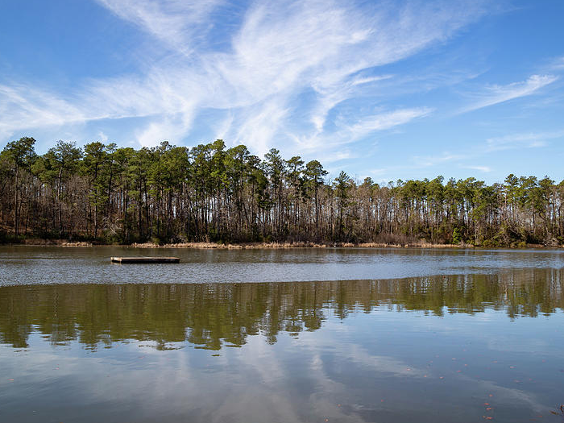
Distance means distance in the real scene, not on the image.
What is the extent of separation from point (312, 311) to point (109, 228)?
199ft

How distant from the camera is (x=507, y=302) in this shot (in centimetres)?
1645

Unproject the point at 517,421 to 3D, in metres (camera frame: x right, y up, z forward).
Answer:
(3.12, -2.78, 5.59)

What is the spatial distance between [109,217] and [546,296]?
220 feet

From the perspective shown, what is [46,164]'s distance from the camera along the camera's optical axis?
7502 cm

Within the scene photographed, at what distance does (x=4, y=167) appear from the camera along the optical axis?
6874cm

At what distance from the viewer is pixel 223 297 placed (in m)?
17.0

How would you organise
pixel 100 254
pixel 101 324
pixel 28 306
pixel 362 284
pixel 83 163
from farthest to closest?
pixel 83 163 → pixel 100 254 → pixel 362 284 → pixel 28 306 → pixel 101 324

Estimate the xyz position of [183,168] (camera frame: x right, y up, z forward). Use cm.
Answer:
(-1643, 709, 7347)

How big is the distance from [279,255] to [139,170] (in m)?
32.3

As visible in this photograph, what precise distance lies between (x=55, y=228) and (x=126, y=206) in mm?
11976

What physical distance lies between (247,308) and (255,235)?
6424cm

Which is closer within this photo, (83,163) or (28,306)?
(28,306)

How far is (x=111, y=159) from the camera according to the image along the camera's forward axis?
71.1 m

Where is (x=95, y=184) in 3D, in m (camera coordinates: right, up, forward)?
(-30.33, 4.29, 72.22)

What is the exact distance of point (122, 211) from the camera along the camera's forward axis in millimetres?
77044

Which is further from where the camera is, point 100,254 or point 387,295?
point 100,254

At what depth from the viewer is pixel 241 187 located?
78688 mm

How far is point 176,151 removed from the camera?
73.5 metres

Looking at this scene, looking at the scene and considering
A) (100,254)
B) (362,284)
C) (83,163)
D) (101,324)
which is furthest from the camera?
(83,163)

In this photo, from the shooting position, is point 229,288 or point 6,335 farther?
point 229,288

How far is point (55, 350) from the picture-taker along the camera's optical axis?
30.7ft

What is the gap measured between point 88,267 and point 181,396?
85.2 feet
